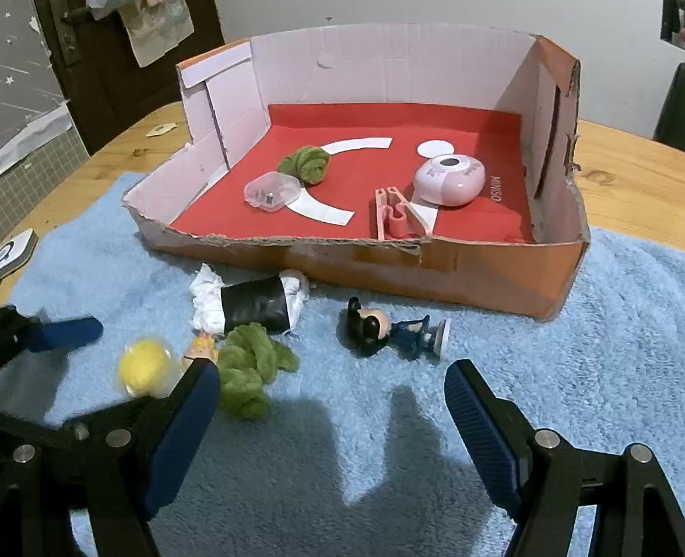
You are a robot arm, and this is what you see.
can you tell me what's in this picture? a robot gripper is over a towel-covered wooden table with a small figurine, a crumpled green cloth and other little items lying in front of an open cardboard box that holds a few more small things.
Let me know the depth of the cardboard box at (450,264). Use millimetres. Tell me briefly. About 149 mm.
What distance separates the blue towel at (624,392) from the camera, in millimetres? Tell me briefly. The camera is 130 mm from the blue towel at (624,392).
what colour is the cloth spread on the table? the cloth is light blue.
Which has the larger depth value, the spot at (466,269) or the pink clip at (393,214)? Tell me briefly. It would be the pink clip at (393,214).
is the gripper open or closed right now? it's open
